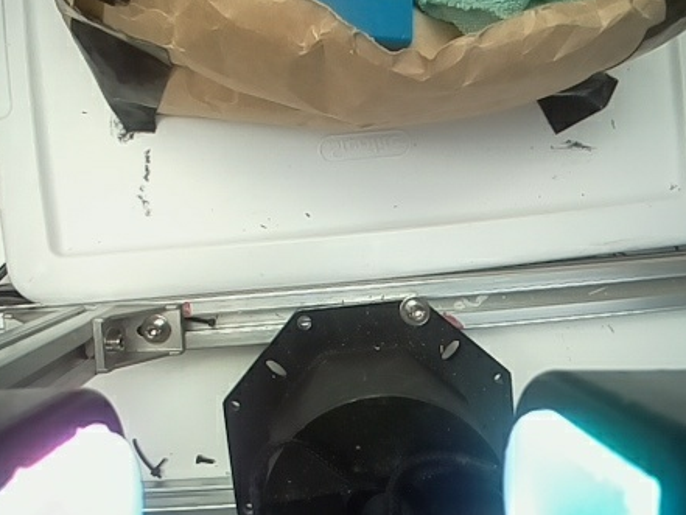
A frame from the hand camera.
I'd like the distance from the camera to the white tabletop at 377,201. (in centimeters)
Approximately 28.6 cm.

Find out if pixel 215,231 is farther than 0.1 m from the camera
Yes.

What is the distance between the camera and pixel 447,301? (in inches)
Approximately 11.3 in.

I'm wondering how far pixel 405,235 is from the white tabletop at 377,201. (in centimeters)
Approximately 2.4 cm.

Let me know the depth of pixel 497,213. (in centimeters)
Approximately 28.8 cm.

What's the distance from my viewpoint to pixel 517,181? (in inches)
Approximately 11.4 in.

